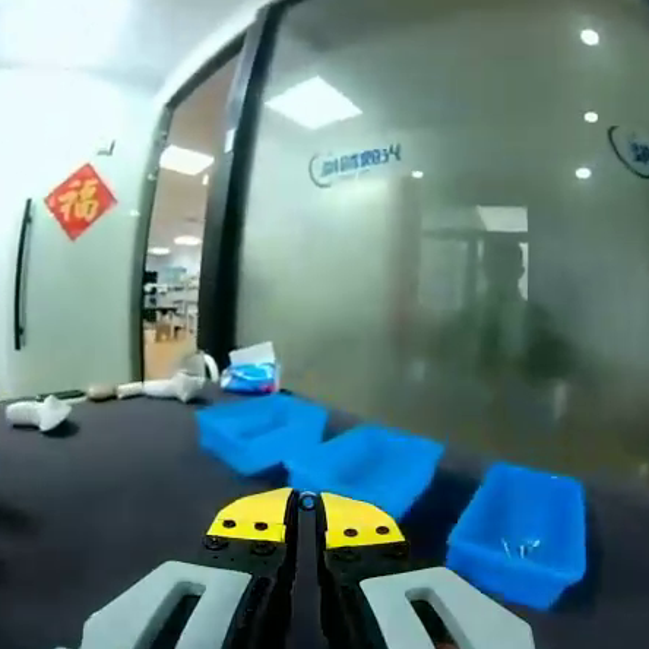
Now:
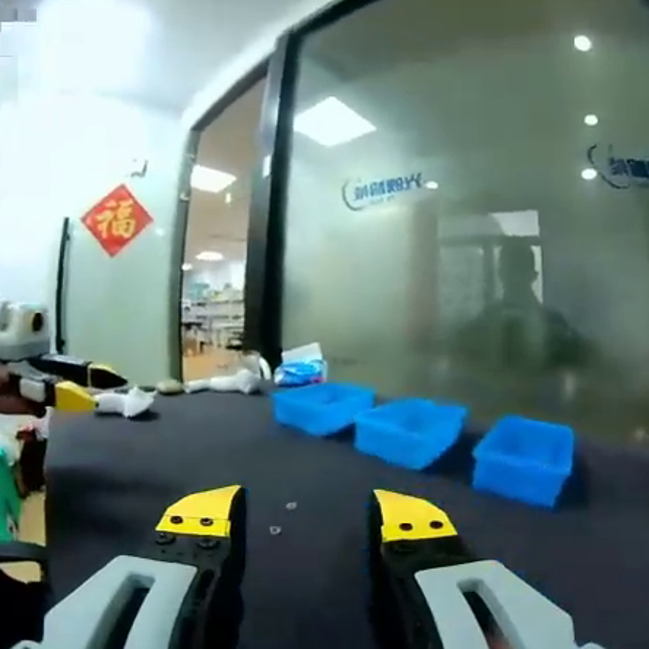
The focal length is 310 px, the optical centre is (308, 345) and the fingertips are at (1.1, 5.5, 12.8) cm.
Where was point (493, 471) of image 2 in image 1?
[475, 561]
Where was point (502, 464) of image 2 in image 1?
[491, 562]
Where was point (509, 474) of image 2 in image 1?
[500, 573]
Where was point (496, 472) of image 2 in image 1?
[482, 568]
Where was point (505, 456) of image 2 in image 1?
[495, 551]
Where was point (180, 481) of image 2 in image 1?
[72, 518]
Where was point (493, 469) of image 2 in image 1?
[475, 560]
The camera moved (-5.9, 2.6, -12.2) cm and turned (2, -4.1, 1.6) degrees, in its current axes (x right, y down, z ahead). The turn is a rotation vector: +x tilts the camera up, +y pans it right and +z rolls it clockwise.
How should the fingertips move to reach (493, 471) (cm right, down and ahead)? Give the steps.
Same point in image 1: (475, 561)
Lens distortion: too large to triangulate
Depth ~ 28.2 cm
Right of the camera ~ 20.7 cm
Down from the camera ~ 14.1 cm
From the fingertips = (right, down, depth) - fingertips = (20.7, 14.1, 28.2) - (1.1, 5.5, 12.8) = (19.6, 8.6, 15.4) cm
Between the fingers? no
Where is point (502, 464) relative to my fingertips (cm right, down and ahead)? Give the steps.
Same point in image 1: (491, 562)
Lens distortion: too large to triangulate
Depth ~ 27.2 cm
Right of the camera ~ 21.1 cm
Down from the camera ~ 12.9 cm
From the fingertips = (right, down, depth) - fingertips = (21.1, 12.9, 27.2) - (1.1, 5.5, 12.8) = (20.0, 7.4, 14.4) cm
Between the fingers? no
